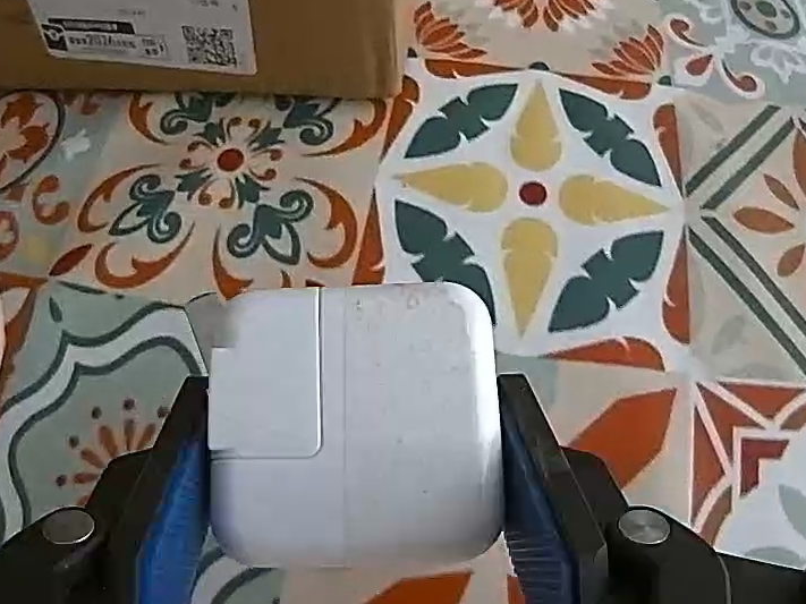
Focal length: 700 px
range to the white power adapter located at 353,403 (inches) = 3.9
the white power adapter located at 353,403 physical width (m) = 0.042
